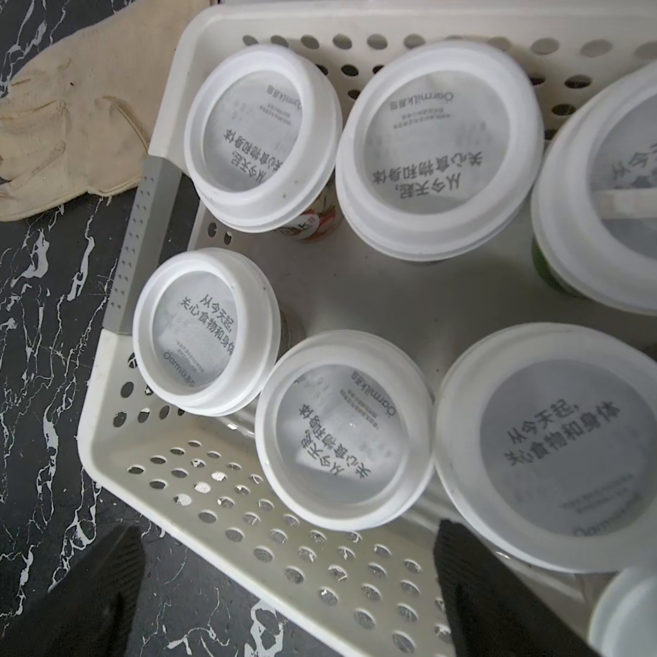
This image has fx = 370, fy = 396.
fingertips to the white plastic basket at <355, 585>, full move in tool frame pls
It's 27mm to the right, 71mm down and 33mm forward.
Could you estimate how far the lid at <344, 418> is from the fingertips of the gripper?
approx 55mm
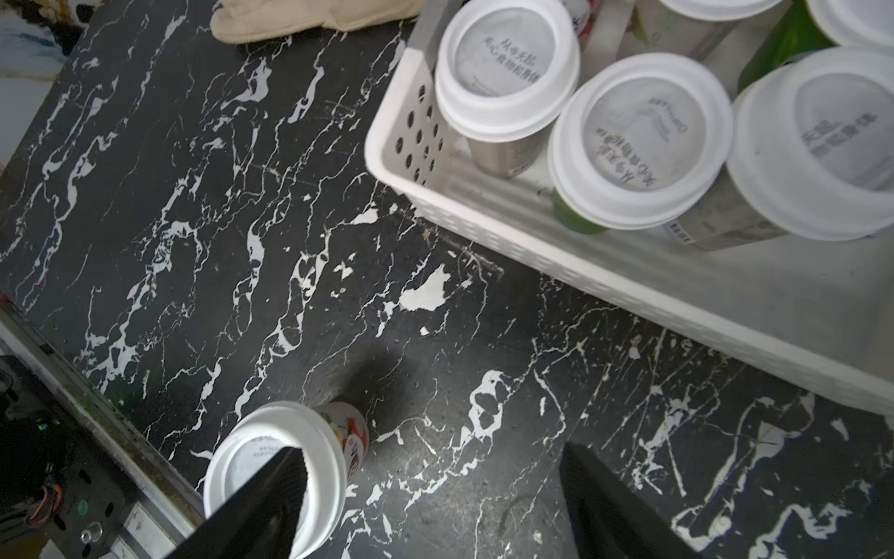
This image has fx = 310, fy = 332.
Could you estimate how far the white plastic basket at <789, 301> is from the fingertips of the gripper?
approx 229mm
